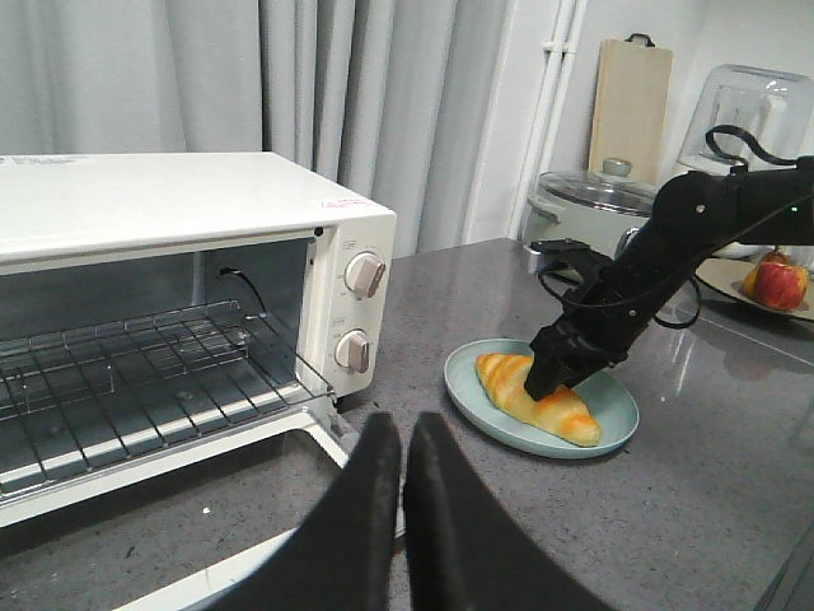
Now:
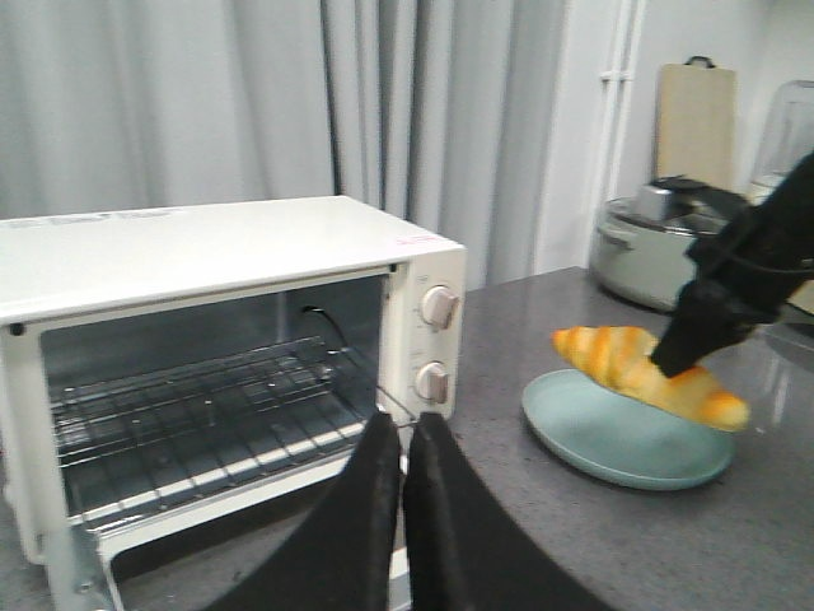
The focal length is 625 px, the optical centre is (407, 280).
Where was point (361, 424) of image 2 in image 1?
[276, 393]
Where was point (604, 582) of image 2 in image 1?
hidden
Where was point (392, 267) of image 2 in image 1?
[318, 231]
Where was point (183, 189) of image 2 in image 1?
[91, 133]
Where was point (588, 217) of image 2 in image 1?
[521, 187]
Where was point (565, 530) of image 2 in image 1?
hidden
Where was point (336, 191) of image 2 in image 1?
[263, 146]
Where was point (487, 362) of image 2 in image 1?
[412, 330]
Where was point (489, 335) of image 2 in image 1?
[415, 303]
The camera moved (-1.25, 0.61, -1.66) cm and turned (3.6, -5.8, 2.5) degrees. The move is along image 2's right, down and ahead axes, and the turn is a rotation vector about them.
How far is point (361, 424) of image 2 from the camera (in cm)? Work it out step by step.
In image 1: (276, 393)
Lens distortion: small
Without the rotation = (276, 393) rotated by (-3.6, 5.8, -2.5) degrees = (345, 436)
Parallax in x = 345 - 361 = -16 px
Pixels from centre = 345 - 407 = -62 px
Depth = (focal length * move right - pixels from centre * move ahead) / parallax = (625 * (-1.25) - (-62) * (-1.66)) / (-16) = (-781.25 - 102.92) / (-16) = -884.17 / (-16) = 55.3 cm
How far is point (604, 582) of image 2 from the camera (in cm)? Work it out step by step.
In image 1: hidden, so can't triangulate
Depth ~ 46.9 cm
